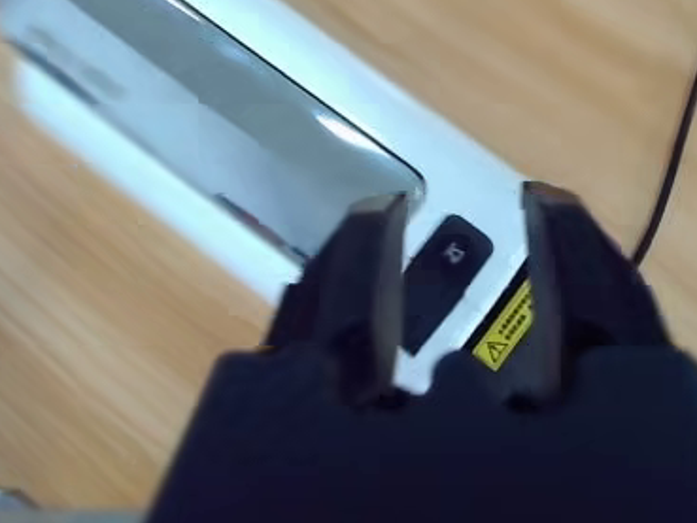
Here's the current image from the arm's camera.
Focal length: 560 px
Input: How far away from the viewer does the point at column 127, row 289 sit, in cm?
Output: That's 46.3 cm.
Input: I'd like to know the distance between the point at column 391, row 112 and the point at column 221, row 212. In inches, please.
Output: Best guess: 2.7 in.
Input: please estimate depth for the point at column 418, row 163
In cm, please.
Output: 19.2 cm.
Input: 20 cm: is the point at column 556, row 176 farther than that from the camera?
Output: yes
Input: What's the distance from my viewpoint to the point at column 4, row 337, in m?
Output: Around 0.485 m.
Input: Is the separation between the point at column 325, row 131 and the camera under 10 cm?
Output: no
